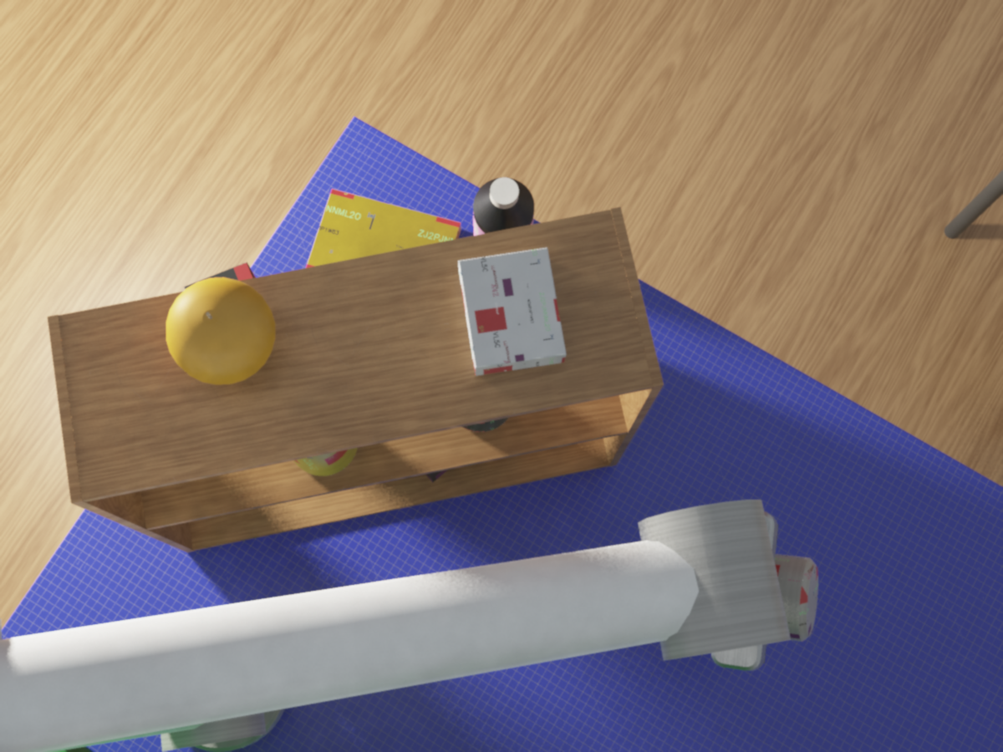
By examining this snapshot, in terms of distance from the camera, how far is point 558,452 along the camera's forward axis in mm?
1402

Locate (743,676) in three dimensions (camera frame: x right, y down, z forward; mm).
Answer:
(259, 322, 1356)

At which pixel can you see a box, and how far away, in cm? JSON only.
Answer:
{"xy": [511, 312], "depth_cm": 101.1}

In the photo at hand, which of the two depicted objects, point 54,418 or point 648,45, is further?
point 648,45

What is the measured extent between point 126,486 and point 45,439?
1.258m

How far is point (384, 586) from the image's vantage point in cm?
91.7

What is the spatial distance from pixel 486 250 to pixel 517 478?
40.7 cm

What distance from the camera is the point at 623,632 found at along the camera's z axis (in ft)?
3.110

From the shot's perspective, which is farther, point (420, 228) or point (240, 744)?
point (420, 228)

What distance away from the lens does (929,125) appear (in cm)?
231.6

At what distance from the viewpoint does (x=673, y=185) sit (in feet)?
7.494

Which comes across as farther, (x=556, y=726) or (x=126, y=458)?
(x=556, y=726)

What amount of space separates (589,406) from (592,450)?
0.193 meters

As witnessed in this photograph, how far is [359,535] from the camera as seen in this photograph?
4.551 ft

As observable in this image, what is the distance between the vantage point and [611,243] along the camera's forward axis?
1054 millimetres

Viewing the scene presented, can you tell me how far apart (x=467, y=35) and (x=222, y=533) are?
50.55 inches

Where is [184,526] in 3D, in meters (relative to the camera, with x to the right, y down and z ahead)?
(-0.339, 0.161, 1.353)

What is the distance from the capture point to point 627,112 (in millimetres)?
2317
